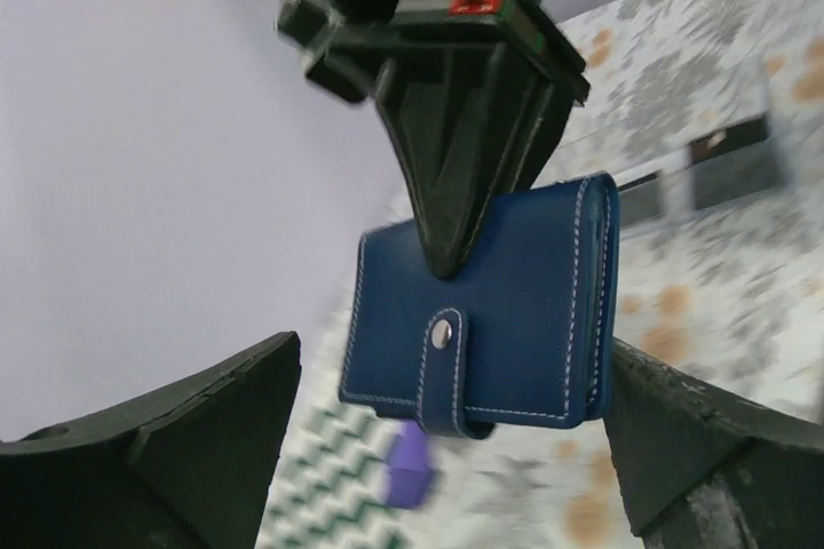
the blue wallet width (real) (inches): 2.9
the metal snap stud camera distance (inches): 6.6
